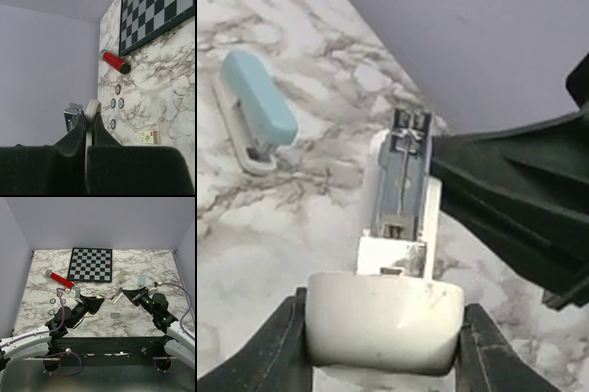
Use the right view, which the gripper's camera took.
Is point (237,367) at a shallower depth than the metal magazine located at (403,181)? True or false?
True
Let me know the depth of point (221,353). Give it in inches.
Approximately 16.9 in
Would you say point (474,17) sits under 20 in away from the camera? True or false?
False
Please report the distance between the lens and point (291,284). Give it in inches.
Approximately 19.7 in
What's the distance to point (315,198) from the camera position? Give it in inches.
Approximately 22.8 in
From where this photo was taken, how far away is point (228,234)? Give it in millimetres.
Approximately 498 mm
